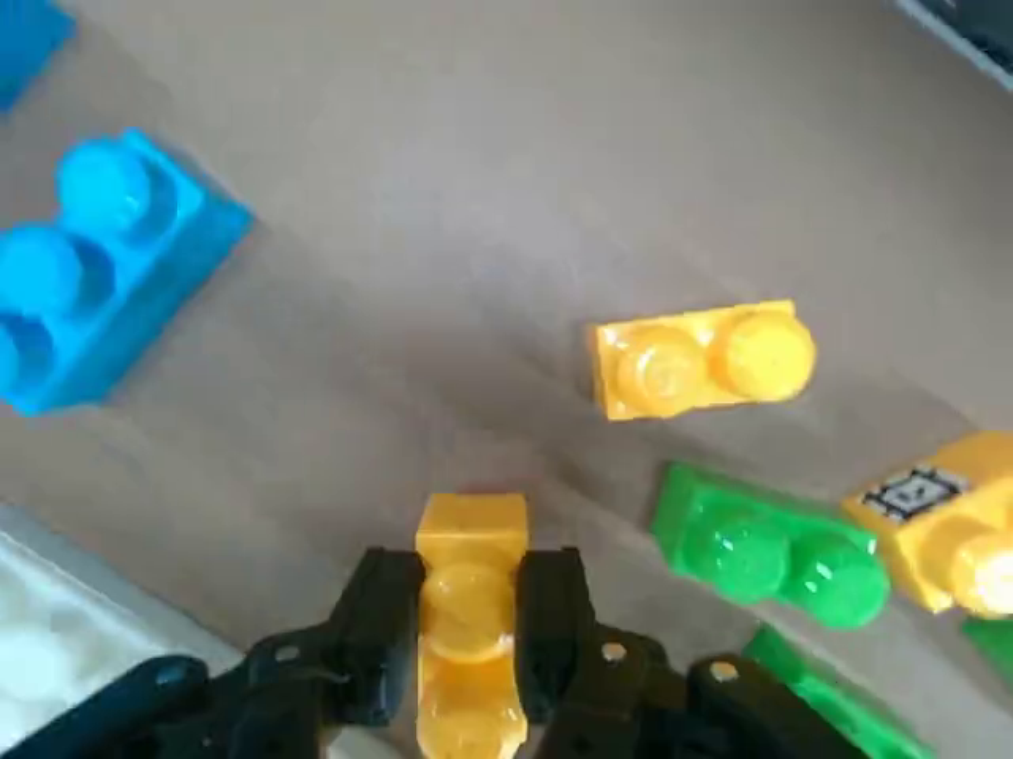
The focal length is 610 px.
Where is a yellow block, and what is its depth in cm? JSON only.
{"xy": [470, 631], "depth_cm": 13.5}
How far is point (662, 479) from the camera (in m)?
0.235
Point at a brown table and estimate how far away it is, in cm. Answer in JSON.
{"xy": [428, 237], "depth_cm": 22.6}
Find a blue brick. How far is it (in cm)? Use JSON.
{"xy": [95, 261], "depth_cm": 18.2}
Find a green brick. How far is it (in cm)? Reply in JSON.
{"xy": [773, 546], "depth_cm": 18.2}
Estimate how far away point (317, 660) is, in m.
0.101
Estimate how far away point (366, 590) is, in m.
0.124
